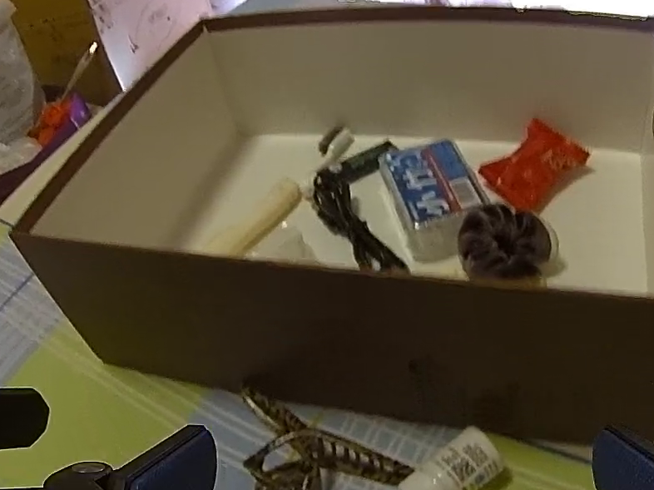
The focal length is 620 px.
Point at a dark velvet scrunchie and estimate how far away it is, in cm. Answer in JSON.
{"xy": [504, 244], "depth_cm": 34.3}
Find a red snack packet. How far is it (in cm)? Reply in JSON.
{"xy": [522, 176], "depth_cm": 39.3}
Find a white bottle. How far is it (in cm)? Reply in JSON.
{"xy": [463, 466], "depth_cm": 26.4}
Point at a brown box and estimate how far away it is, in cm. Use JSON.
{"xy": [231, 112], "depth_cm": 47.3}
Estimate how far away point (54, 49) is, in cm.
109.4
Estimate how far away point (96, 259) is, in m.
0.268
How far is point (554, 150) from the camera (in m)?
0.396
